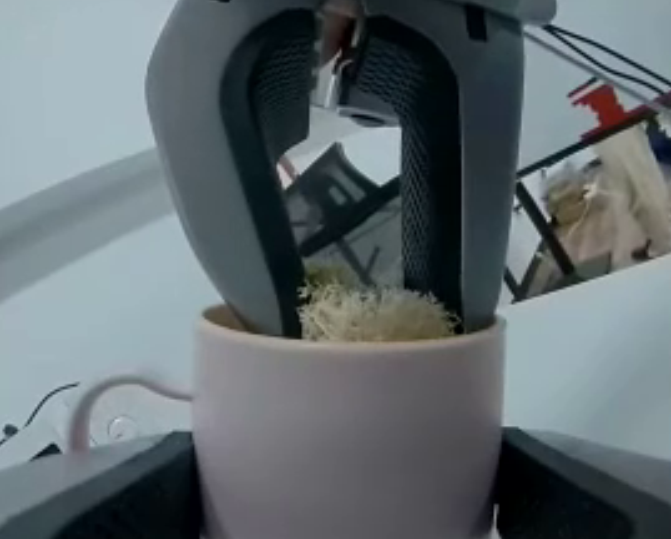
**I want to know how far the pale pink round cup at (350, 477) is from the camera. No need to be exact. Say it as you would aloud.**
Seven centimetres.

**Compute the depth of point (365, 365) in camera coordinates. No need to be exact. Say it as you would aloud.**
Six centimetres.

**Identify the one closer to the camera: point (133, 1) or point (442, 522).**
Point (442, 522).

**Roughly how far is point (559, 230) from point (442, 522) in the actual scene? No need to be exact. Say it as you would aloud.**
Three hundred one centimetres.

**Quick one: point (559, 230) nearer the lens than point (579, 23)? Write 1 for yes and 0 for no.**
0

